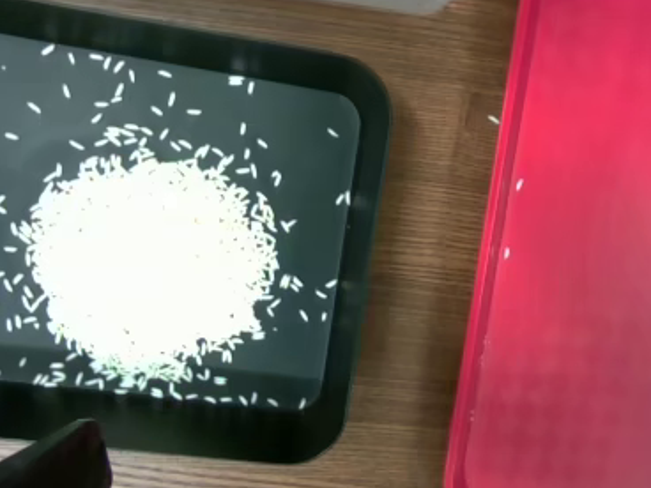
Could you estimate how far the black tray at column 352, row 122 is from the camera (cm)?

28.8 cm

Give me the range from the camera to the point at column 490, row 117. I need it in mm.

291 mm

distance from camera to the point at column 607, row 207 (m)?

0.297 m

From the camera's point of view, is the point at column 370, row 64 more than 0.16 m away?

yes

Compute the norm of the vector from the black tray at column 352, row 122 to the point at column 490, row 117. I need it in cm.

7.2 cm

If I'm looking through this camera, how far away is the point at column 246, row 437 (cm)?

29.6 cm

